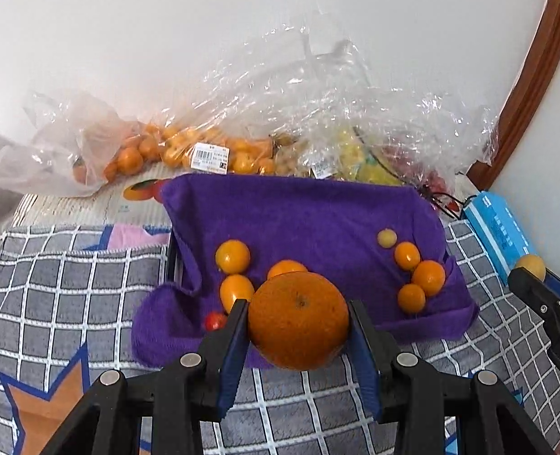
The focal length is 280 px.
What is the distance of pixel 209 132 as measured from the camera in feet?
1.190

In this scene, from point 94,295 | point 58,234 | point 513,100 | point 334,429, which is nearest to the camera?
point 334,429

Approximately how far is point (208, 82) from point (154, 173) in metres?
0.150

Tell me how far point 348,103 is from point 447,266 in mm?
262

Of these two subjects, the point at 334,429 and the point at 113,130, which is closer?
the point at 334,429

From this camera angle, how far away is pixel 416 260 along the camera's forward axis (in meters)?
0.303

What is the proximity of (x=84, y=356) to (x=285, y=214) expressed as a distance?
0.921ft

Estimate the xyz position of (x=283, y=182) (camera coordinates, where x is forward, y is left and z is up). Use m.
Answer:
(0.348, -0.005, 0.057)

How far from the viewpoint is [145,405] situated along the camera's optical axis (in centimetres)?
6.3

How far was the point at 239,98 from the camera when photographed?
348 mm

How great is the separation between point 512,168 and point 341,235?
1.789 feet

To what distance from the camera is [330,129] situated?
38.3 cm

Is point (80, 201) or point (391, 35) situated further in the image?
point (391, 35)

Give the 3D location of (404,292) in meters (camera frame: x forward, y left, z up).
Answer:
(0.273, -0.134, -0.070)

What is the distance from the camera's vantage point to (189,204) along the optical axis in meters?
0.306

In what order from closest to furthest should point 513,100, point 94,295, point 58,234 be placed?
point 94,295
point 58,234
point 513,100

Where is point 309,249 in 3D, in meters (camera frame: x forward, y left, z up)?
(0.318, -0.034, -0.026)

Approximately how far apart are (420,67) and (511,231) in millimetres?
325

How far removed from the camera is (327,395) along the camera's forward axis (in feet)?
0.700

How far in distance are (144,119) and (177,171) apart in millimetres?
116

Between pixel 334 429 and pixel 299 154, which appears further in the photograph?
pixel 299 154

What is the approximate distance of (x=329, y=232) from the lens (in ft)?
1.119

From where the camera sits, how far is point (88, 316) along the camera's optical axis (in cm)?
21.7
